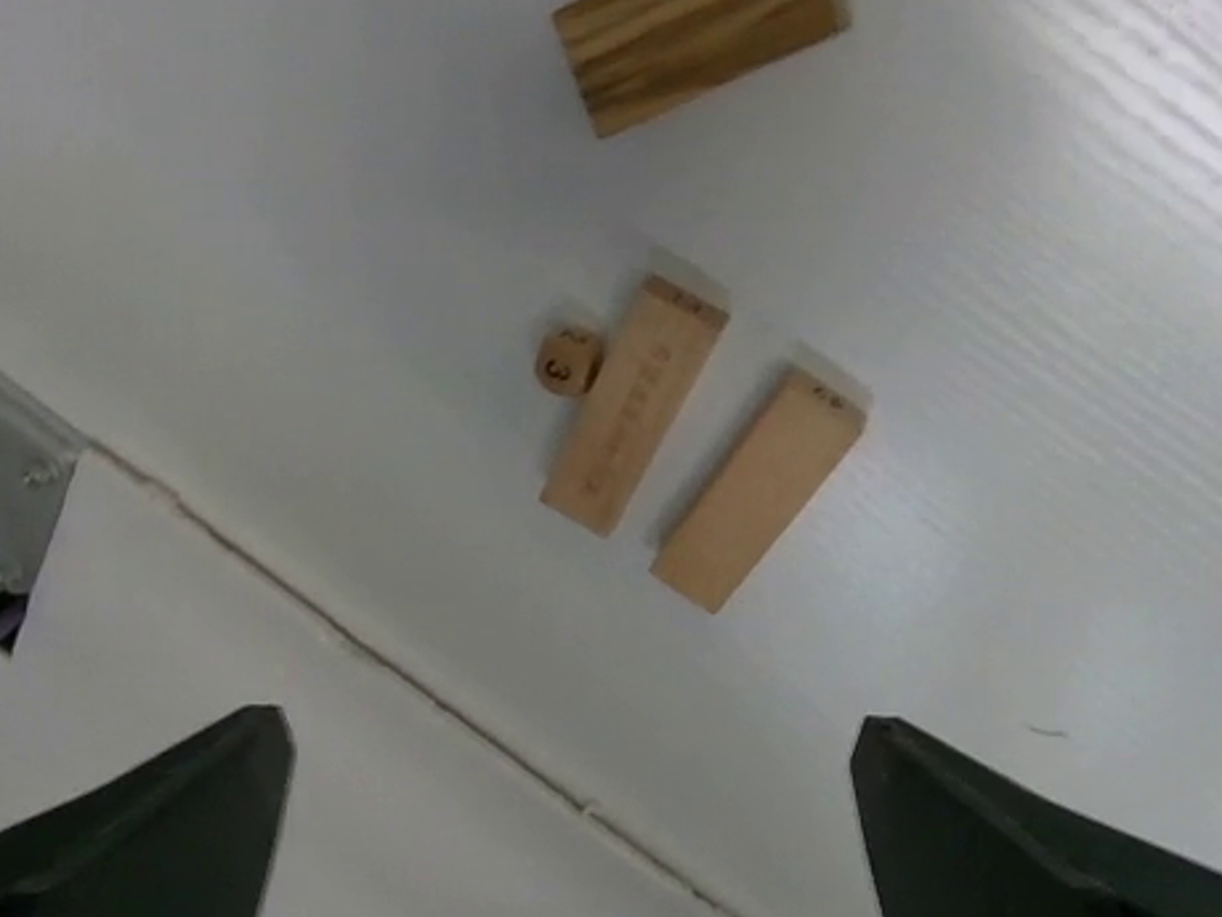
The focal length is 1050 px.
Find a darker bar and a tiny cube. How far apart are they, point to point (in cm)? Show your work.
Darker bar: at (633, 407), depth ≈ 29.4 cm
Tiny cube: at (567, 360), depth ≈ 29.1 cm
Offset in the image plane ≈ 2.3 cm
Depth offset = 29.4 − 29.1 = 0.3 cm
Total distance = √(offset in the image plane² + depth offset²) = √(2.3² + 0.3²) = 2.3 cm
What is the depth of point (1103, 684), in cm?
30.4
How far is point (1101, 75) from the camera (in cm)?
23.2
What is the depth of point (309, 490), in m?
0.360
